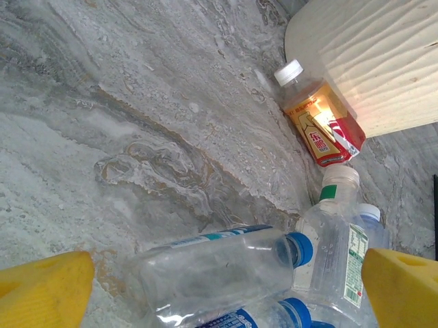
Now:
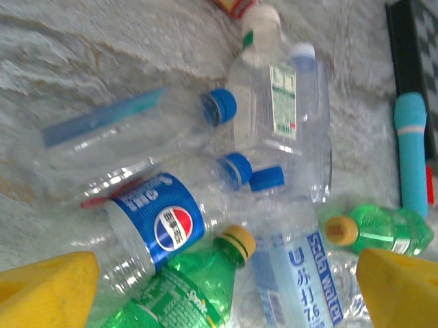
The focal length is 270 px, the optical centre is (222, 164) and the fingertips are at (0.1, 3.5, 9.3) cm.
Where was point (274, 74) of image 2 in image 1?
[352, 237]
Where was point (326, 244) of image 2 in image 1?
out of view
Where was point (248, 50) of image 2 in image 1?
[328, 201]
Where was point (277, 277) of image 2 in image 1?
out of view
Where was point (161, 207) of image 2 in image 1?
out of view
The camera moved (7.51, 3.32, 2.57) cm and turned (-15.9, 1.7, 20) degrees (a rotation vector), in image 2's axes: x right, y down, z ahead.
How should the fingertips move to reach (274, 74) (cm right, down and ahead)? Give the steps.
Match in image 1: (352, 237)
Lens distortion: small
With the camera's turn undone = (352, 237) rotated by (15.9, -1.7, -20) degrees = (345, 116)
Parallax in x = 345 - 274 = 71 px
Pixels from centre = 345 - 222 = 123 px
Depth = (focal length * move right - pixels from centre * move ahead) / parallax = (270 * 7.51 - 123 * 2.57) / 71 = (2027.7 - 316.11) / 71 = 1711.59 / 71 = 24.1 cm
Right of the camera = (x - centre x) * depth / focal length = (274 - 222) * 24.1 / 270 = 4.6 cm
Down from the camera = (y - centre y) * depth / focal length = (74 - 164) * 24.1 / 270 = -8.0 cm
From the fingertips = (right, down, depth) - fingertips = (4.6, -8.0, 24.1) - (0.1, 3.5, 9.3) = (4.5, -11.5, 14.8) cm
Between the fingers? no
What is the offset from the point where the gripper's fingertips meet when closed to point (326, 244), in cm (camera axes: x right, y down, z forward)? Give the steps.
Match in image 1: out of view, so can't triangulate
Depth by eye: about 30.3 cm
Right of the camera: about 11.8 cm
Down from the camera: about 9.1 cm
From the fingertips = (right, down, depth) - fingertips = (11.8, 9.1, 30.3) - (0.1, 3.5, 9.3) = (11.7, 5.6, 21.0) cm
Between the fingers? no
